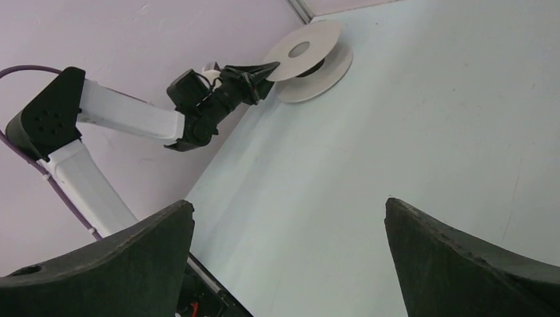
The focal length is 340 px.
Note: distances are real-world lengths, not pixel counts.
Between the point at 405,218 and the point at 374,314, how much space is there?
0.339m

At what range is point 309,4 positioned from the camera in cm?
98.6

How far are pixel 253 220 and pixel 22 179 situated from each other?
487mm

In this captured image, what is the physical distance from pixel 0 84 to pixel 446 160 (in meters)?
0.798

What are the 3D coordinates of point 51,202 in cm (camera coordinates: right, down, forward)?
(-49.5, 9.7, 74.7)

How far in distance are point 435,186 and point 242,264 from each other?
34.9 cm

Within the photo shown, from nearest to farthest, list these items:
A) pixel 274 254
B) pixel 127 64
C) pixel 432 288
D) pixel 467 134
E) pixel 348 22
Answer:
pixel 432 288 → pixel 467 134 → pixel 274 254 → pixel 127 64 → pixel 348 22

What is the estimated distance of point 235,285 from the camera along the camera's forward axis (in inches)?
22.98

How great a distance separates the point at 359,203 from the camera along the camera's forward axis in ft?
1.696

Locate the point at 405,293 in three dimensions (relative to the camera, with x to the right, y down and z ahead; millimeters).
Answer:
(46, 50, 122)

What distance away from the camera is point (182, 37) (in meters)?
0.846

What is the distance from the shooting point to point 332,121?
0.670 metres

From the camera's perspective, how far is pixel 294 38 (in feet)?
2.657

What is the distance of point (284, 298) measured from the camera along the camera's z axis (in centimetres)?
50.5

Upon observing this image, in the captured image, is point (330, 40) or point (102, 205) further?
point (330, 40)

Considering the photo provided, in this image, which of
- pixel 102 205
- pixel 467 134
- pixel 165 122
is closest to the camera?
pixel 467 134

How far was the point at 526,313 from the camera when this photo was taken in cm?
5.9

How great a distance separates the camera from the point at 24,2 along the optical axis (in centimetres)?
66.0

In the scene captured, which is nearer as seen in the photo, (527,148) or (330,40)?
(527,148)

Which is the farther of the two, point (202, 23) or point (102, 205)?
point (202, 23)

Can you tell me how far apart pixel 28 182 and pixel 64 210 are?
93 mm

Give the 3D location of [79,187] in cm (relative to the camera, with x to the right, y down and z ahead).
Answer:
(-28.7, 4.2, 49.5)
